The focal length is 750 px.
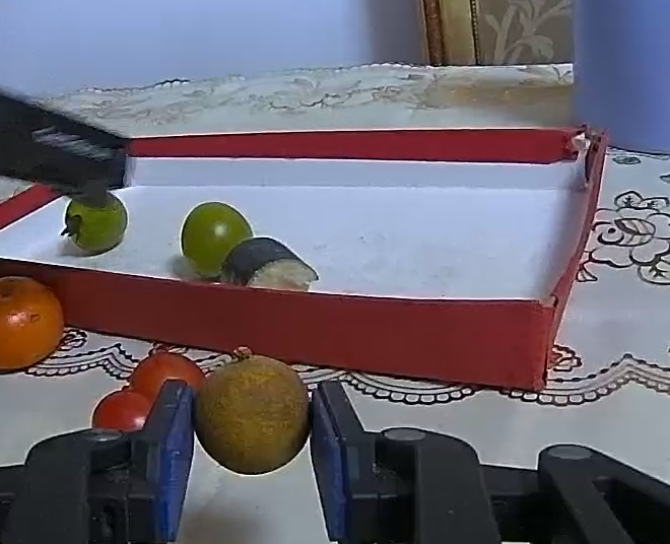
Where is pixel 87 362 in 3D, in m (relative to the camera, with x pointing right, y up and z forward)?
(-0.105, -0.040, 0.313)

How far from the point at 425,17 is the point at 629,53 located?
56.4 centimetres

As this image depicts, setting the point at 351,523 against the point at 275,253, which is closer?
the point at 351,523

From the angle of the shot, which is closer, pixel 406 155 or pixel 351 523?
pixel 351 523

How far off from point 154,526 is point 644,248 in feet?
1.011

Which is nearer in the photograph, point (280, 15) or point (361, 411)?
point (361, 411)

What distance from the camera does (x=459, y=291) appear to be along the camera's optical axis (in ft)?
1.081

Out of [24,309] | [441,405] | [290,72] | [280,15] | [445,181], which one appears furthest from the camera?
[280,15]

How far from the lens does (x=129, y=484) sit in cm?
9.4

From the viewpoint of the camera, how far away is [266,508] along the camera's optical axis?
221 millimetres

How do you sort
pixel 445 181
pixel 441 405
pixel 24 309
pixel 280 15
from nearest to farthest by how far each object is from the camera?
pixel 441 405 → pixel 24 309 → pixel 445 181 → pixel 280 15

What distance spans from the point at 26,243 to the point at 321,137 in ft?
0.626

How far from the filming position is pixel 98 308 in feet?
1.057

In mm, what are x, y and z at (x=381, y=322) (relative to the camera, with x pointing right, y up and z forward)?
(16, -18, 266)

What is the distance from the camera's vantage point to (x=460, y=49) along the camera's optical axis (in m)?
0.987

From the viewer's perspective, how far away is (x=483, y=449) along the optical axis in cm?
23.8

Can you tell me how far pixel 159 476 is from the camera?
0.321 ft

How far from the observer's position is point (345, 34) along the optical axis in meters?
1.096

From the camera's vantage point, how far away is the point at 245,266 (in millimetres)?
303

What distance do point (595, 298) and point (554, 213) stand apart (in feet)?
0.273

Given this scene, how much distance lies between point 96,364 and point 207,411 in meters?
0.194

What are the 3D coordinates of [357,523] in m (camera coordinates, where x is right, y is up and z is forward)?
(0.004, -0.033, 0.097)

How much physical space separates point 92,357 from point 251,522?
0.134 meters
